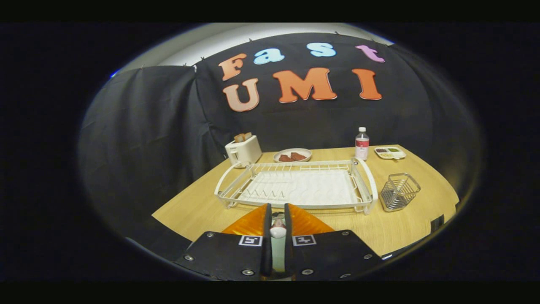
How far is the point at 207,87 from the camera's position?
0.922m

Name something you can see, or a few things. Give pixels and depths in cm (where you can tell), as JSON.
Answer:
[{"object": "table", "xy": [202, 207], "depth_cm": 43.0}, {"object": "spoon", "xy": [277, 231]}]

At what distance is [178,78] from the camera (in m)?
0.760

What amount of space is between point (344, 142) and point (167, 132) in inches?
48.78

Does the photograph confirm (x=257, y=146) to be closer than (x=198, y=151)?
Yes

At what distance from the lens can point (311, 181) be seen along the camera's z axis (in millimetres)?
480

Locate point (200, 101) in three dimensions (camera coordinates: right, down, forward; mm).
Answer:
(-642, -559, 1001)

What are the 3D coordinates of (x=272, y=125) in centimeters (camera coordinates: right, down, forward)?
(-0.6, -24.5, 89.4)

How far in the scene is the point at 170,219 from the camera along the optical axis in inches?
14.27

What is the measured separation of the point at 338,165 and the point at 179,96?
1.232 meters

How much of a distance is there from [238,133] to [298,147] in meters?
0.464

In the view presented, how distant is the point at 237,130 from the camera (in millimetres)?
1015

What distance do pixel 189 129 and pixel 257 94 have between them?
2.062 ft

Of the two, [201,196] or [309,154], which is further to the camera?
[309,154]

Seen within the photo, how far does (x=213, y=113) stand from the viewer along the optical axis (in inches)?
40.09

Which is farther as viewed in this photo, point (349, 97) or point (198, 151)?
point (198, 151)

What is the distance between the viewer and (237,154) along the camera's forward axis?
2.228 feet

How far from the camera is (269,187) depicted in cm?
50.1
